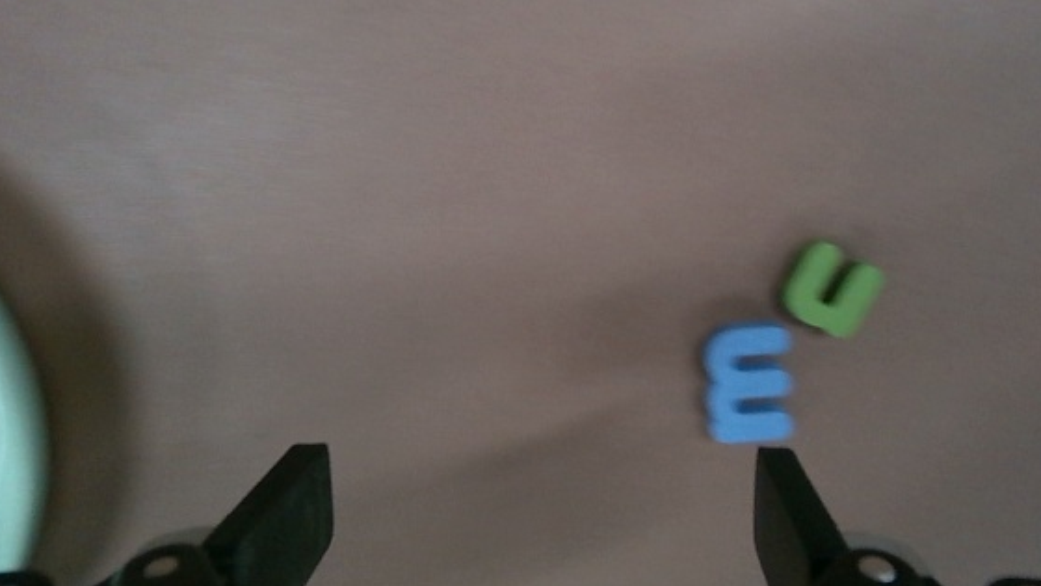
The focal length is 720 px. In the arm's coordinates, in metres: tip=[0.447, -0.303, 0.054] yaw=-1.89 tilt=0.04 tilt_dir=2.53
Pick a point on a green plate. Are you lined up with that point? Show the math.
Green plate: at (17, 447)
Spot straight below the gripper: (557, 387)
Offset right in the image: about -0.151 m
Offset up in the image: about -0.005 m
Image right, in the arm's axes = (cos(yaw), sin(yaw)) = (cos(-1.89), sin(-1.89)) = (-0.314, -0.949)
Image up, in the arm's axes = (-sin(yaw), cos(yaw)) = (0.949, -0.314)
Move = offset right * image right + offset up * image up = -0.151 * (-0.314, -0.949) + (-0.005) * (0.949, -0.314) = (0.043, 0.145) m
New position = tip + move = (0.447, -0.303) + (0.043, 0.145) = (0.490, -0.158) m
Length of the move = sqrt(0.043^2 + 0.145^2) = 0.151 m
Lined up (within 0.02 m)? 0.151 >= 0.02, so no
